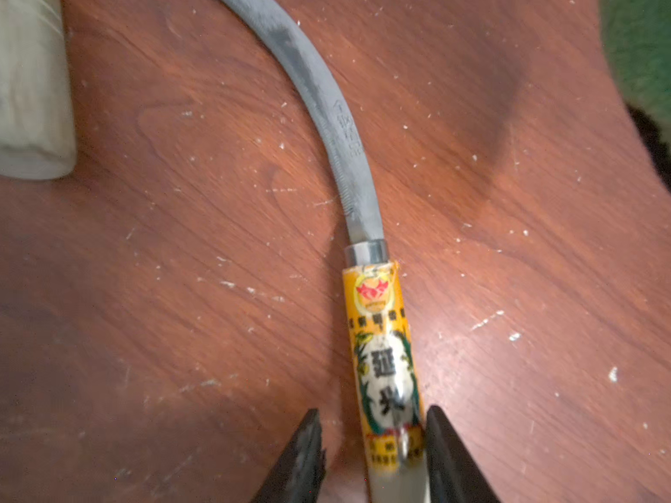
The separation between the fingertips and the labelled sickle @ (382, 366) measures 2 cm.
